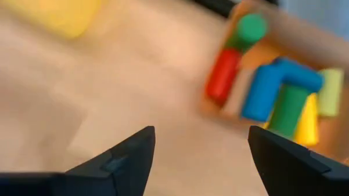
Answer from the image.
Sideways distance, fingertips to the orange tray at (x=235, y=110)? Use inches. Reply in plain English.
The arm's lateral step to align the jaws with the orange tray at (x=235, y=110) is 1.6 inches to the right.

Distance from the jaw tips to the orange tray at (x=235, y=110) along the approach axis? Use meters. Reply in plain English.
The forward distance from the fingertips along the gripper's pointing direction to the orange tray at (x=235, y=110) is 0.081 meters.

